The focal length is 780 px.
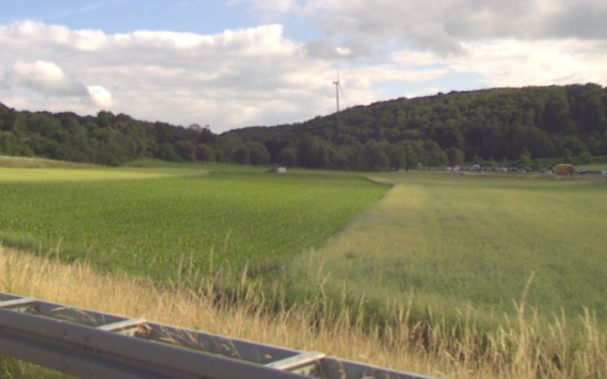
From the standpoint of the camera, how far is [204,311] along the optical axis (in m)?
20.9

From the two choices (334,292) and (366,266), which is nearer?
(334,292)

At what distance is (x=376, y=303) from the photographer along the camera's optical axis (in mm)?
22170

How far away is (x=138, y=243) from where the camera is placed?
41831 millimetres

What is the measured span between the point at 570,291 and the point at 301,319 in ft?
42.7

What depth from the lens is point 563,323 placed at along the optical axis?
2359 cm

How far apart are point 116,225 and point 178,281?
82.2 feet

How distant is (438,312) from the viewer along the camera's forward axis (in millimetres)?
21603

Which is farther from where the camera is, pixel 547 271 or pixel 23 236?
pixel 23 236

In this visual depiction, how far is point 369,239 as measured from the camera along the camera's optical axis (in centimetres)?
4231

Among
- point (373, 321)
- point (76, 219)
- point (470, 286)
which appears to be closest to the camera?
point (373, 321)

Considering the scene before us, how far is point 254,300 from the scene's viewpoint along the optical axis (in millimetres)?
23599

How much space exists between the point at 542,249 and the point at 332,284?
2581cm

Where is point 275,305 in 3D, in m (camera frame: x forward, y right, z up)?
(23.26, -0.86, -3.34)

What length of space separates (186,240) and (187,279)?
15013 mm

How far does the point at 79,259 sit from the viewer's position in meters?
33.2

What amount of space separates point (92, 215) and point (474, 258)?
114 feet

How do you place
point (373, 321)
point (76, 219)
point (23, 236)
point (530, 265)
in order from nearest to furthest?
point (373, 321) → point (530, 265) → point (23, 236) → point (76, 219)

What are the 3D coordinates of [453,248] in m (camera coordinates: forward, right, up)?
(42.37, 7.87, -3.05)

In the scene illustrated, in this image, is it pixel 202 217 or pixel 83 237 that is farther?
pixel 202 217

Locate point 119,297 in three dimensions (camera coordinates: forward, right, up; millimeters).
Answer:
(22133, -5311, -3006)

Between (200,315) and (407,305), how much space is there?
609 cm

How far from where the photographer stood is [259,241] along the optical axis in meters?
47.4
